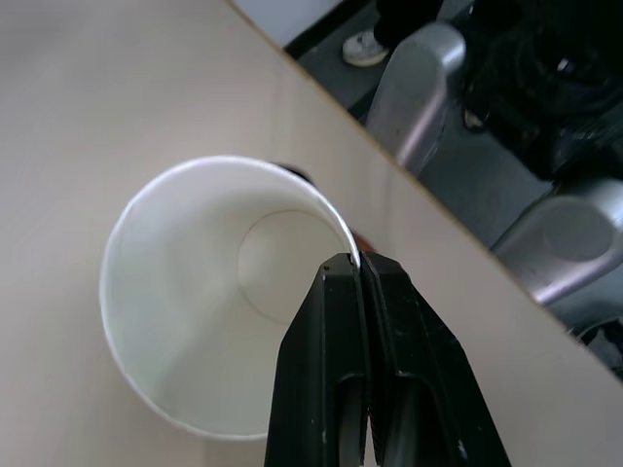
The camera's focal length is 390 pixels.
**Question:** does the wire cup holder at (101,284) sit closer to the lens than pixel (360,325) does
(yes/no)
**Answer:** Not found.

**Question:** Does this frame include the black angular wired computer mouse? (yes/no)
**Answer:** No.

